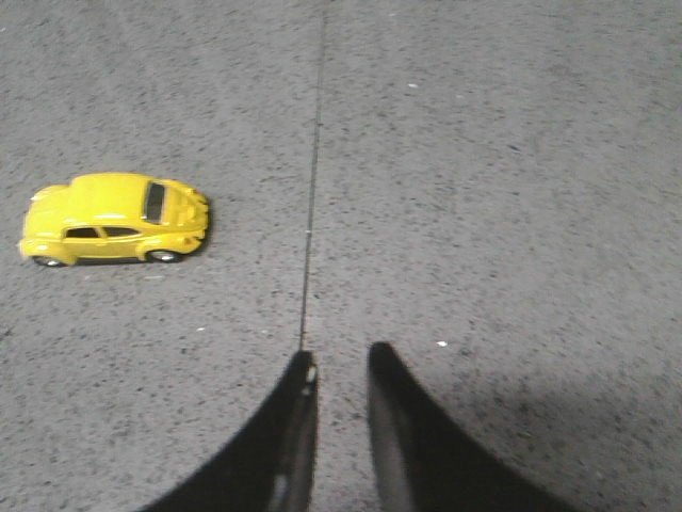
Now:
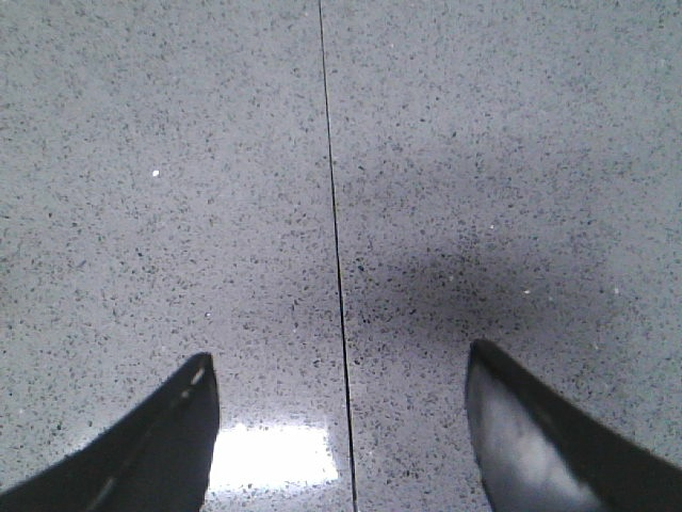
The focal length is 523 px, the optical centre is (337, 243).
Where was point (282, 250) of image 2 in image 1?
[260, 190]
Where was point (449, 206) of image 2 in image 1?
[429, 162]
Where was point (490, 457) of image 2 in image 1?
on the gripper
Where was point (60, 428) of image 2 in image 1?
[8, 332]
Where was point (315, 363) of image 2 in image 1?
[273, 292]
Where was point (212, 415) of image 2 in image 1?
on the gripper
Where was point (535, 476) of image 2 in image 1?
on the gripper
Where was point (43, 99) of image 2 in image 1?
[83, 71]
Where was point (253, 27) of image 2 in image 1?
[269, 26]
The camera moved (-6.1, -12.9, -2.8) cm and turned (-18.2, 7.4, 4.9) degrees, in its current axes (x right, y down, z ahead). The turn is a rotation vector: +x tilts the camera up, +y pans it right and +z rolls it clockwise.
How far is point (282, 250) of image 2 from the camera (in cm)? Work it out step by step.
In image 1: (260, 190)
Lens distortion: small
Corrected for the turn = (260, 190) rotated by (18.2, -7.4, -4.9) degrees = (166, 17)
Shift in y = 17 - 250 = -233 px
Pixels from centre = 17 - 243 = -226 px
Depth = (focal length × move down - pixels from centre × move ahead) / shift = (523 × (-12.9) - (-226) × (-2.8)) / (-233) = (-6746.7 - 632.8) / (-233) = -7379.5 / (-233) = 31.7 cm
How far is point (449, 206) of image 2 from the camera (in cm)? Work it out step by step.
In image 1: (429, 162)
Lens distortion: small
Corrected for the turn = (429, 162) rotated by (18.2, -7.4, -4.9) degrees = (351, -27)
Shift in y = -27 - 206 = -233 px
Pixels from centre = -27 - 243 = -270 px
Depth = (focal length × move down - pixels from centre × move ahead) / shift = (523 × (-12.9) - (-270) × (-2.8)) / (-233) = (-6746.7 - 756) / (-233) = -7502.7 / (-233) = 32.2 cm
